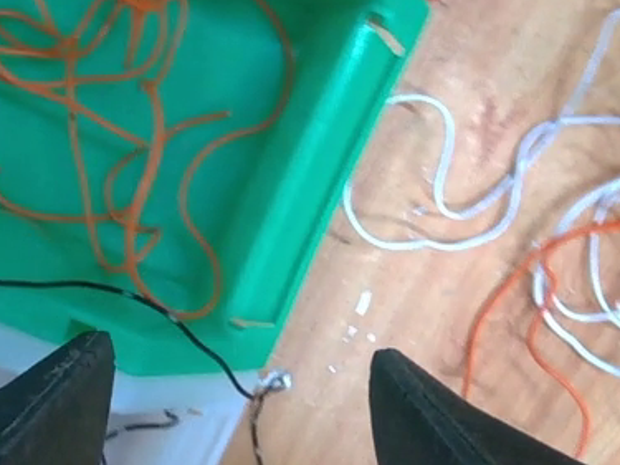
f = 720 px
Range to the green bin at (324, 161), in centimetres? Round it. 21 cm.
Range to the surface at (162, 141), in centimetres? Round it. 23 cm.
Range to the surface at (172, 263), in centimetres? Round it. 23 cm.
